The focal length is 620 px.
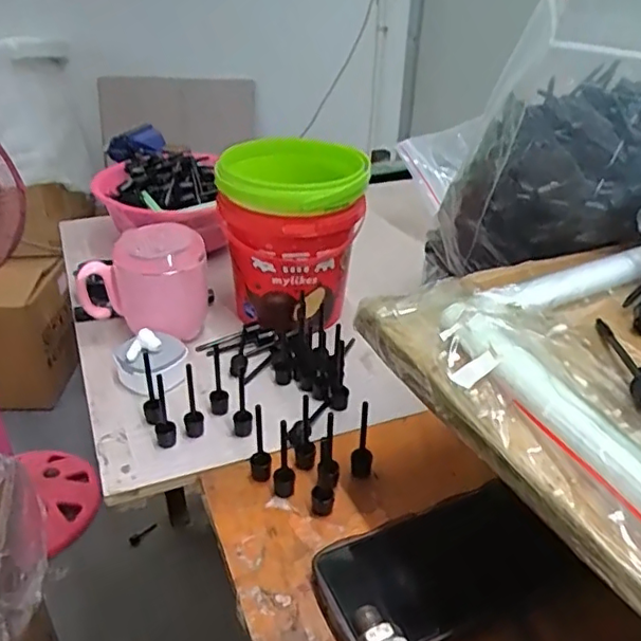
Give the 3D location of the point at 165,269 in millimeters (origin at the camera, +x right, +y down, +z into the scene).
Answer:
(-131, -43, 525)

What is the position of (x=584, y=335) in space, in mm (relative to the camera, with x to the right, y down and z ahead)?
(149, 9, 350)

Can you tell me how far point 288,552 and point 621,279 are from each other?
0.272 m

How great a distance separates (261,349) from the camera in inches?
22.13

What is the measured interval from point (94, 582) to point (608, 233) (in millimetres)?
1131

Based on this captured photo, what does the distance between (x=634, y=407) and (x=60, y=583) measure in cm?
117.1

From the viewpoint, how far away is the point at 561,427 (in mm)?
274

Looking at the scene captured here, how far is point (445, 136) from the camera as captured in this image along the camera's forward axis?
0.757m

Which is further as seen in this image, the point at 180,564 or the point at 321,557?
the point at 180,564

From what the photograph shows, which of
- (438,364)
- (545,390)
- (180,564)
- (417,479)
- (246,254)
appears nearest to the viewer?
(545,390)

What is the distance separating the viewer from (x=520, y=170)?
440 millimetres

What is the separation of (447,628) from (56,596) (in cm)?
105.6

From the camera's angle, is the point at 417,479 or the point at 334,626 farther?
the point at 417,479

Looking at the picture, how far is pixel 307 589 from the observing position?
0.365 metres

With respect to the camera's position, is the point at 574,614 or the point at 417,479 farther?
the point at 417,479

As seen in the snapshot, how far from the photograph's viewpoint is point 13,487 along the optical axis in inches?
31.31

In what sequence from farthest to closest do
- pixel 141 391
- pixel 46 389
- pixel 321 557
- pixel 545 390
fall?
pixel 46 389 → pixel 141 391 → pixel 321 557 → pixel 545 390

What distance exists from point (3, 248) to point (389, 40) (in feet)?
4.009

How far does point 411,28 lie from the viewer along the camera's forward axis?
5.505 ft

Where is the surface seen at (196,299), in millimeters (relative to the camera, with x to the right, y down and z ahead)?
(-118, -20, 586)

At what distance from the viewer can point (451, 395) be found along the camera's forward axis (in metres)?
0.316

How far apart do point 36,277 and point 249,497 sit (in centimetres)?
128.9

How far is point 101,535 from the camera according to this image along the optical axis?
1252mm
